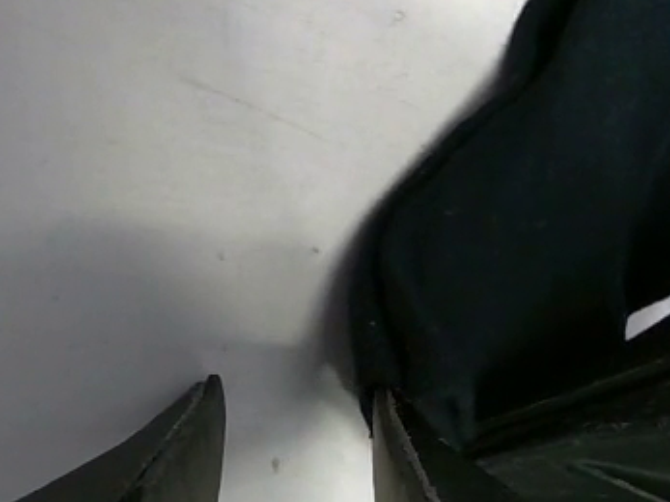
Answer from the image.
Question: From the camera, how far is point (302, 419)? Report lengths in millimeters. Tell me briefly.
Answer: Relative to the camera, point (302, 419) sits at a depth of 169mm.

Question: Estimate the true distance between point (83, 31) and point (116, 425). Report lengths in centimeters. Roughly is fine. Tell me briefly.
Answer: Between point (83, 31) and point (116, 425), the distance is 7cm.

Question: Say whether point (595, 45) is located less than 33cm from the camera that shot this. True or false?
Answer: True

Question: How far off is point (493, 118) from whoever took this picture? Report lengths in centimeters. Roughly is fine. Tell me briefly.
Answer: From the lens, point (493, 118) is about 17cm away.

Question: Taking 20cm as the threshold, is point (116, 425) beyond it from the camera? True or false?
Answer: False

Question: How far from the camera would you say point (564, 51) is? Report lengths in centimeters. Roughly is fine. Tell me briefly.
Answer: From where the picture was taken, point (564, 51) is about 17cm away.

